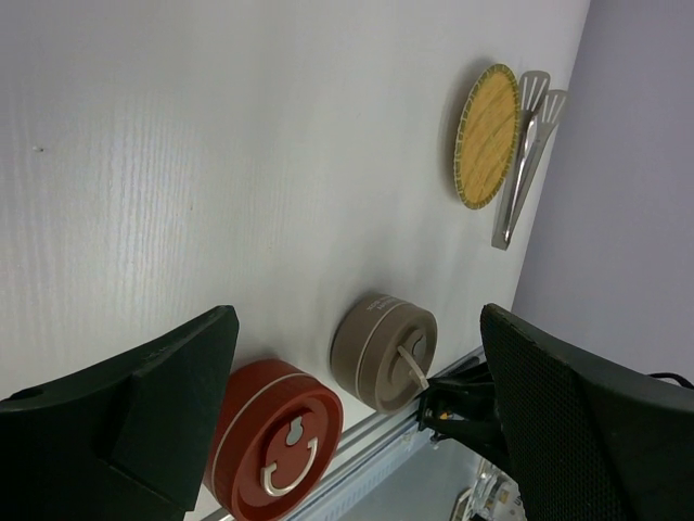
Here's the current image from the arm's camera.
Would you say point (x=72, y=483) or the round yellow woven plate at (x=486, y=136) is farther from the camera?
The round yellow woven plate at (x=486, y=136)

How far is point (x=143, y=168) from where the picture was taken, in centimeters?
24.1 centimeters

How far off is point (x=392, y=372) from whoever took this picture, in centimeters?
42.3 centimeters

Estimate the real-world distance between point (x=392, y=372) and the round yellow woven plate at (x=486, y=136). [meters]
0.335 meters

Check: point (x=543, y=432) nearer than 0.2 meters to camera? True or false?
True

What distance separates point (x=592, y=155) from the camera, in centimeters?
81.3 centimeters

